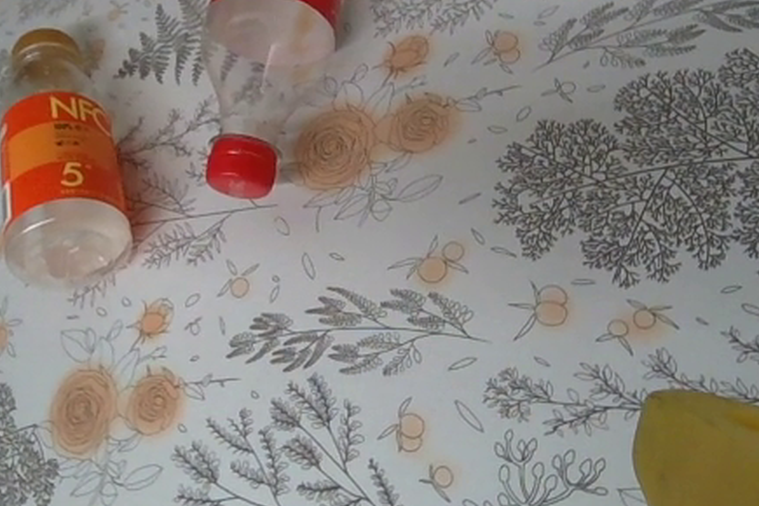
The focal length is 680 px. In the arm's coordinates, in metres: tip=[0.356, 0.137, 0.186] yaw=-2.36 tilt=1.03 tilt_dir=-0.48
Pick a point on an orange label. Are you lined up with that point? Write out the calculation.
Orange label: pixel (61, 189)
Where the gripper would land if it went straight down: (528, 497)
Offset right in the picture ≈ -0.173 m
Offset up in the picture ≈ 0.132 m
Picture right, in the arm's axes = (cos(yaw), sin(yaw)) = (cos(-2.36), sin(-2.36)) = (-0.710, -0.704)
Picture up, in the arm's axes = (-sin(yaw), cos(yaw)) = (0.704, -0.710)
Move = offset right · picture right + offset up · picture up = -0.173 · (-0.710, -0.704) + 0.132 · (0.704, -0.710) = (0.216, 0.028) m
Target = tip + move = (0.356, 0.137) + (0.216, 0.028) = (0.572, 0.165) m
Distance to move = √(0.216² + 0.028²) = 0.218 m
Lined up (within 0.02 m)? 0.218 ≥ 0.02, so no
